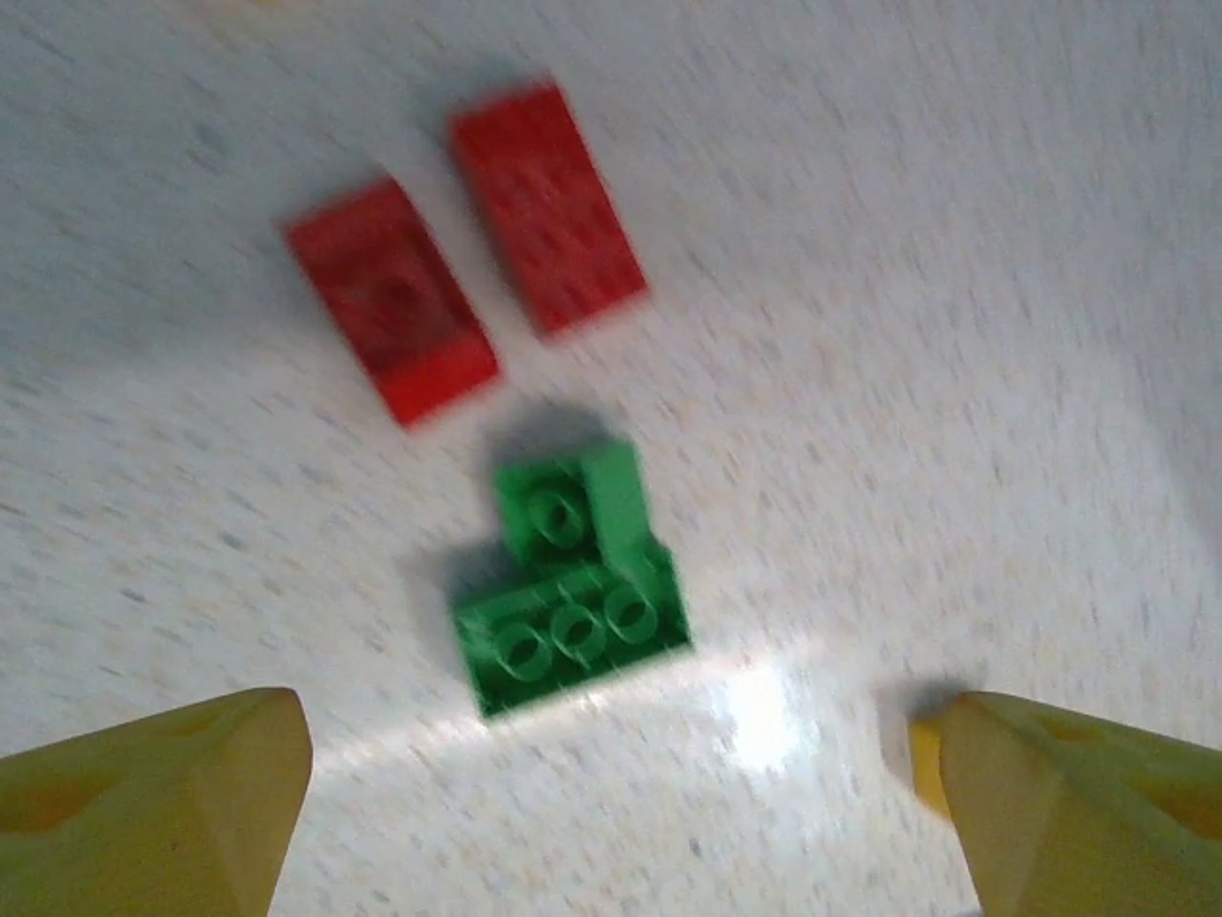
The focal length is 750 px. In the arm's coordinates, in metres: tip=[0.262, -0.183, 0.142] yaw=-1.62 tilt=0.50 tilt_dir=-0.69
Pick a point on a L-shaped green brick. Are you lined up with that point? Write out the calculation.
L-shaped green brick: at (571, 583)
Going straight down, the gripper lands at: (484, 543)
Gap right in the image ≈ 0.021 m
Gap up in the image ≈ -0.009 m
Image right, in the arm's axes = (cos(yaw), sin(yaw)) = (cos(-1.62), sin(-1.62)) = (-0.049, -0.999)
Image up, in the arm's axes = (-sin(yaw), cos(yaw)) = (0.999, -0.049)
Move = gap right · image right + gap up · image up = 0.021 · (-0.049, -0.999) + (-0.009) · (0.999, -0.049) = (-0.010, -0.021) m
Goal = tip + move = (0.262, -0.183) + (-0.010, -0.021) = (0.252, -0.204) m
Distance to move = √((-0.010)² + (-0.021)²) = 0.023 m
Lined up (within 0.02 m)? 0.023 ≥ 0.02, so no
